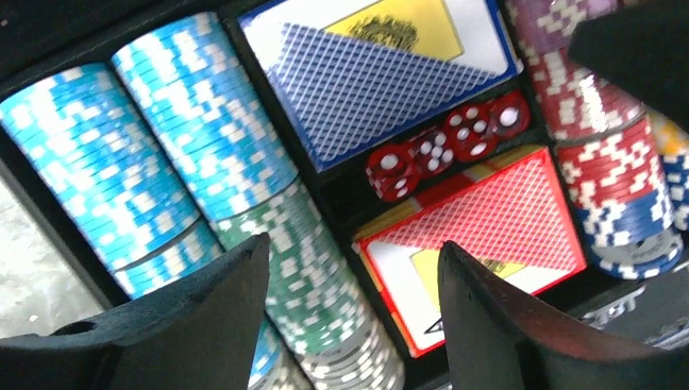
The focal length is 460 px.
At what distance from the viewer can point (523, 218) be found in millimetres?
198

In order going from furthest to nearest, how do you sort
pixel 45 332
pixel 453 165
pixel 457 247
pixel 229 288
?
1. pixel 45 332
2. pixel 453 165
3. pixel 457 247
4. pixel 229 288

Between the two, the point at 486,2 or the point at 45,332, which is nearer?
the point at 486,2

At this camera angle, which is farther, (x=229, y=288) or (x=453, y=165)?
(x=453, y=165)

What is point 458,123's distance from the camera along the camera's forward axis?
0.628 ft

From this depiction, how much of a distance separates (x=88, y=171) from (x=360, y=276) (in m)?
0.11

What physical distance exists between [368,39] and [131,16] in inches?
3.25

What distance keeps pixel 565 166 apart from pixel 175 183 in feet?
0.54

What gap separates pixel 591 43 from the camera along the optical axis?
0.10 meters

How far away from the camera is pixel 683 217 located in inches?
8.00

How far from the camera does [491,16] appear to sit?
0.17 m

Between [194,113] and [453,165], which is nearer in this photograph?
[194,113]

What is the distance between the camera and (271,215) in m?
0.17

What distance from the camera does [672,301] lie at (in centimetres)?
25.5

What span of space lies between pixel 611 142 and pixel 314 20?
12.7cm

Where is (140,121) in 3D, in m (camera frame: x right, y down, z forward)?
(-0.077, -0.028, 0.177)

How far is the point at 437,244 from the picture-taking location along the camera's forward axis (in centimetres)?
19.7

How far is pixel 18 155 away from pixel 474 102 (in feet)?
0.58

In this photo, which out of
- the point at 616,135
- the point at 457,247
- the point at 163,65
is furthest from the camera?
the point at 616,135

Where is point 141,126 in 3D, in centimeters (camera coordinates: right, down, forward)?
(-7.6, -2.6, 17.7)

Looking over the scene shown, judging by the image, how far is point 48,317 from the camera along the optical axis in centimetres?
22.5

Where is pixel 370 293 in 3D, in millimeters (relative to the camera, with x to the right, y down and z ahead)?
(12, 44, 204)

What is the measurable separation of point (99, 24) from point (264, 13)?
0.06 metres
